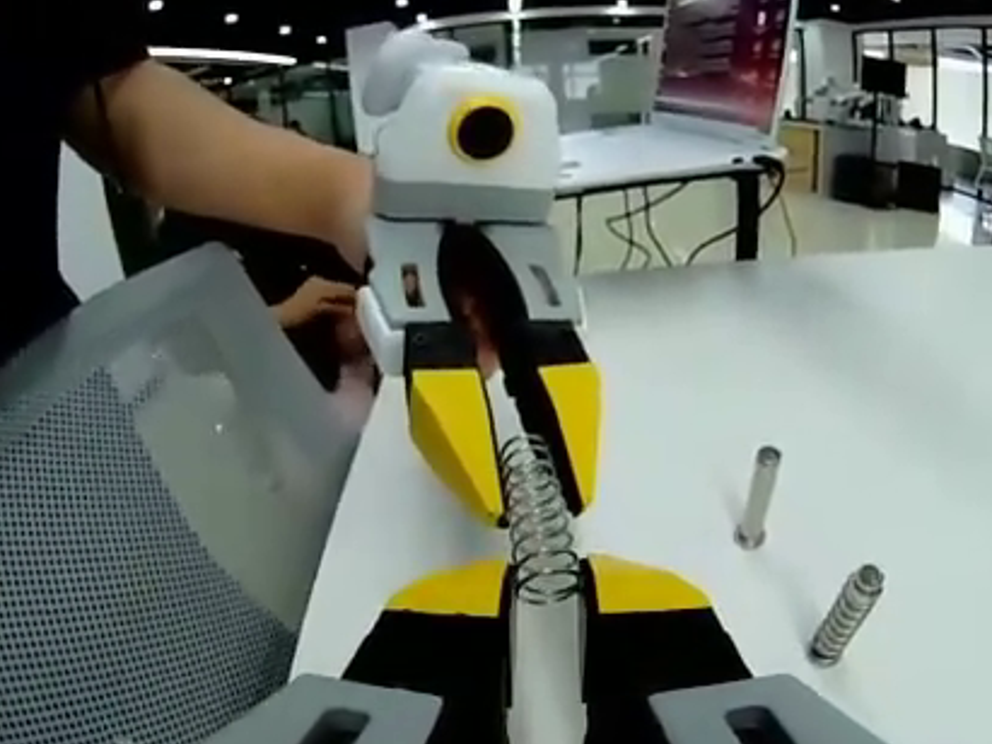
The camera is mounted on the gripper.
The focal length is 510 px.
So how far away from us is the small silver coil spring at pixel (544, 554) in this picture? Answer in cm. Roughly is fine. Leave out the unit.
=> 12
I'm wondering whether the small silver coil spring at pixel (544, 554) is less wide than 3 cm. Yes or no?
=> yes
